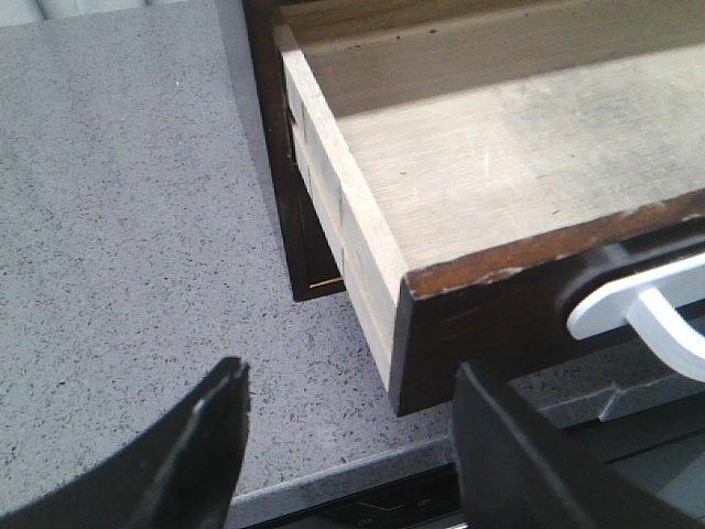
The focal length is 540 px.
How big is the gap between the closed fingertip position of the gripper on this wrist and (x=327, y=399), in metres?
0.215

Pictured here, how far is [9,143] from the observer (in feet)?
1.641

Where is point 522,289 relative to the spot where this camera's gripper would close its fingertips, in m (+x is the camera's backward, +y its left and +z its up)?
(-0.037, -0.048, 0.020)

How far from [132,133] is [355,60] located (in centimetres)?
28.6

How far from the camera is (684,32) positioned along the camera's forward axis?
1.141 feet

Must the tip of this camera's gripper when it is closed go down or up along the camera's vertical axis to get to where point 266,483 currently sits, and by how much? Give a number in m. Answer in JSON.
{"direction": "down", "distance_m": 0.095}

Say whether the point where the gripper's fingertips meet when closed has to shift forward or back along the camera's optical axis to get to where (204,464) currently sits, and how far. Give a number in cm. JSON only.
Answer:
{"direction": "back", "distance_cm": 3.5}

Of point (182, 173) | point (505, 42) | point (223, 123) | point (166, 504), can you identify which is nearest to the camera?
point (166, 504)

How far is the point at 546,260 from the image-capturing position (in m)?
0.147

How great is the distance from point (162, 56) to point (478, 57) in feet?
1.331

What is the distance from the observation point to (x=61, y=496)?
64mm

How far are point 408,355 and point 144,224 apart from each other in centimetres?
32.2

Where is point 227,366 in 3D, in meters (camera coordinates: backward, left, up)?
(-0.104, 0.024, -0.024)

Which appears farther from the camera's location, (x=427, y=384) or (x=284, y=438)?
(x=284, y=438)

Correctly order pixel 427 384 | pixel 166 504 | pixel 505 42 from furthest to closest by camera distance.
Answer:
1. pixel 505 42
2. pixel 427 384
3. pixel 166 504

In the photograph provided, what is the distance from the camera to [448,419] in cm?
31.4

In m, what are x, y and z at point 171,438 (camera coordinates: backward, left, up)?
(-0.079, 0.026, -0.028)

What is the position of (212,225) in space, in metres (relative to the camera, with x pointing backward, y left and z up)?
(-0.423, 0.110, 0.013)

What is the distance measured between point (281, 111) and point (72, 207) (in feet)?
0.860

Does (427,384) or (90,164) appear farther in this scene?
(90,164)

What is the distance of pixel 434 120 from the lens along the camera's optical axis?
0.296m

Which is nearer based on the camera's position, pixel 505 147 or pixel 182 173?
pixel 505 147

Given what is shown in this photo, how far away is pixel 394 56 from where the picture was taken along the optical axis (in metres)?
0.315

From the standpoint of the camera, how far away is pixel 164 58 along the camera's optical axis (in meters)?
0.599

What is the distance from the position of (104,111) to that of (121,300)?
242mm

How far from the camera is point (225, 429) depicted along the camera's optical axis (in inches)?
3.62

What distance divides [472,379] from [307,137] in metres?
0.151
